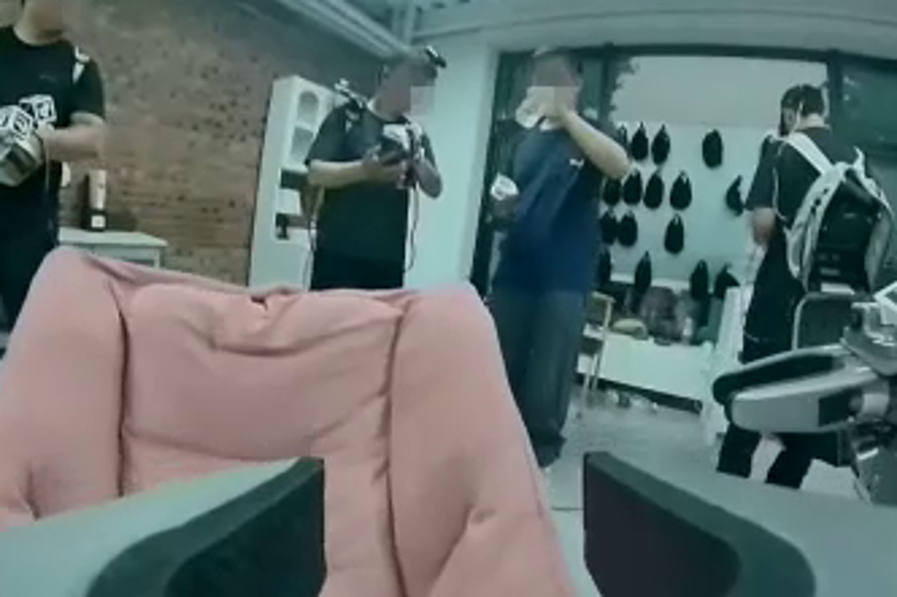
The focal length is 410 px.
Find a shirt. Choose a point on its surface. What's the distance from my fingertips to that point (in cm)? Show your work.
Where the fingertips would meet: at (476, 443), depth ≈ 11.0 cm
Shirt: at (552, 241), depth ≈ 141.4 cm
Ahead = object depth - fingertip depth = 141.4 - 11.0 = 130.4 cm
Right of the fingertips ≈ 36.0 cm
Down from the fingertips ≈ -10.5 cm
Distance = √(ahead² + right² + down²) = √(130.4² + 36.0² + (-10.5)²) = 135.7 cm
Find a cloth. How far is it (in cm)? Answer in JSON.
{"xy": [539, 328], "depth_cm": 144.3}
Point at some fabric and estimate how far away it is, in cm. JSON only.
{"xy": [366, 222], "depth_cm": 149.8}
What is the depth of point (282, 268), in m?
2.651
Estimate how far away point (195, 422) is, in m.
0.431
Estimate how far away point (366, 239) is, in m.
1.504
